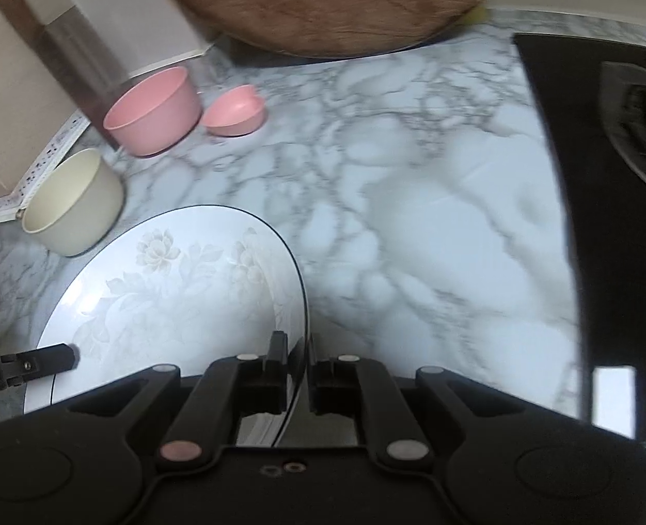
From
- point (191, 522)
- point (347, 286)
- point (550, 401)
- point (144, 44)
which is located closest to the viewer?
point (191, 522)

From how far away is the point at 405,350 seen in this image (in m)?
0.197

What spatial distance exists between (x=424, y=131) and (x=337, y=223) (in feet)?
0.360

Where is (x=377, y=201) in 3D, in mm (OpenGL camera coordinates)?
(38, 41, -259)

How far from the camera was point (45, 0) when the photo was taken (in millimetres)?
289

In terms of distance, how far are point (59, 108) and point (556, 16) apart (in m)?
0.633

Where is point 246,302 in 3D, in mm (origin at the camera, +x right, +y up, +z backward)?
(-38, -20, -185)

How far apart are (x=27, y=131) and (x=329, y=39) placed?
357 mm

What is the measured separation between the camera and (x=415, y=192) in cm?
25.5

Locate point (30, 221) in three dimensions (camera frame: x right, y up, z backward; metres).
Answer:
(-0.298, 0.040, -0.308)

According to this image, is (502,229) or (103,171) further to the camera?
(103,171)

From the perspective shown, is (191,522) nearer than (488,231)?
Yes

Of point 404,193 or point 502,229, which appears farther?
point 404,193

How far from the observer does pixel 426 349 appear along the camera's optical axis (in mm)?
194

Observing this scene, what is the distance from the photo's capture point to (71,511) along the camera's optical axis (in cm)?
3.5

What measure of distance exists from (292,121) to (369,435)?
1.069 feet

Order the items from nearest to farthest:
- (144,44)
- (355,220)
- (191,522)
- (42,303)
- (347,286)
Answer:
(191,522), (347,286), (355,220), (42,303), (144,44)

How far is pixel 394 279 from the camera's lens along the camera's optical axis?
0.732 ft

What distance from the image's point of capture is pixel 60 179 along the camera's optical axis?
0.340 meters

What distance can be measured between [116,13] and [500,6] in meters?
0.489

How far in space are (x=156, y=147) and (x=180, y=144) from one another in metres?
0.027

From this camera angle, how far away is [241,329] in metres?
0.183

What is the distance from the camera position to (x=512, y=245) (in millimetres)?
212
